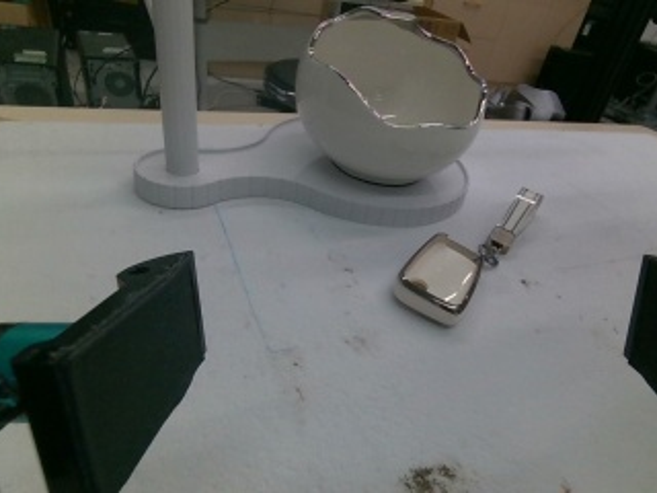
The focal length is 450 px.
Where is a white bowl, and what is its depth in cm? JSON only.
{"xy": [393, 91], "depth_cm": 36.7}
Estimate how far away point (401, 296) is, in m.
0.240
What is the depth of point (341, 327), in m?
0.223
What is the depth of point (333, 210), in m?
0.303
